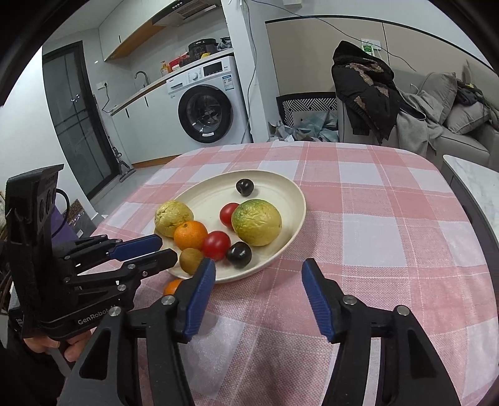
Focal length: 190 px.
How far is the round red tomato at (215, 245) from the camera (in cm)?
20.6
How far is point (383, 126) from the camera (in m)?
0.823
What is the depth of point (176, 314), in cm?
6.8
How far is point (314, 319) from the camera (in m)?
0.140
